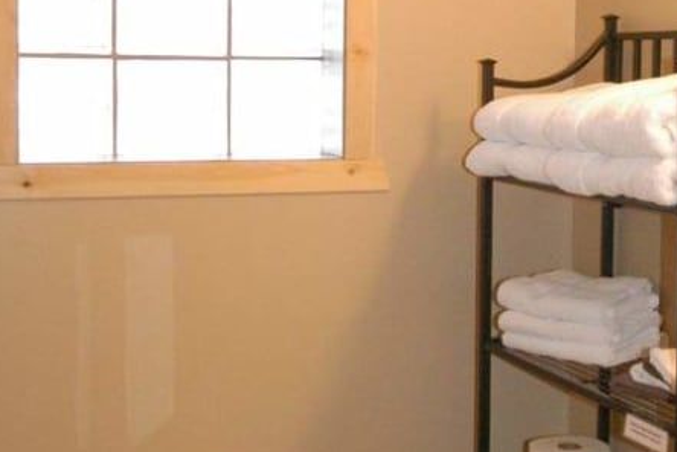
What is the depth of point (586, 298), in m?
2.801
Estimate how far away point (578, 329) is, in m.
2.754
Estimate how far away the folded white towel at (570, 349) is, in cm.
273.2
